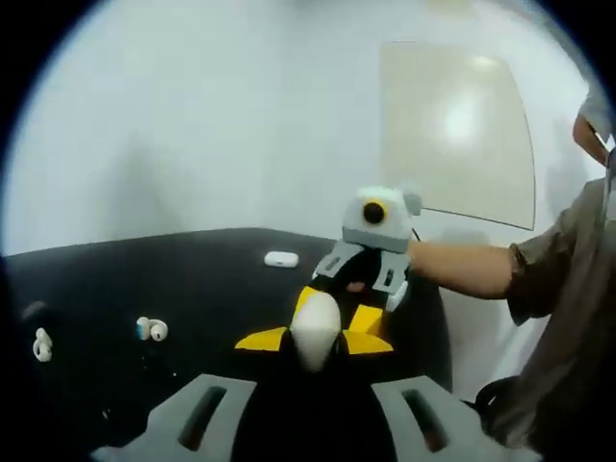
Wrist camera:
Prompt: What distance is the white rounded charging case @ (316, 332) from the camera at?
Response: I'd say 0.111 metres.

Prompt: What distance is the small white closed case @ (281, 258) from the camera at?
Response: I'd say 0.352 metres.

Prompt: What distance is the black table @ (192, 279) from the camera at?
Response: I'd say 0.237 metres.

Prompt: What distance is the spot at pixel (265, 243) from the camera at?
Response: I'd say 0.526 metres.

Prompt: What distance is the spot at pixel (238, 241) from the camera at?
Response: I'd say 0.524 metres.

Prompt: What distance is the spot at pixel (433, 100) from the camera at?
Response: I'd say 0.496 metres.

Prompt: What's the distance to the spot at pixel (305, 242) from the camera position?
Response: It's roughly 0.610 metres from the lens.

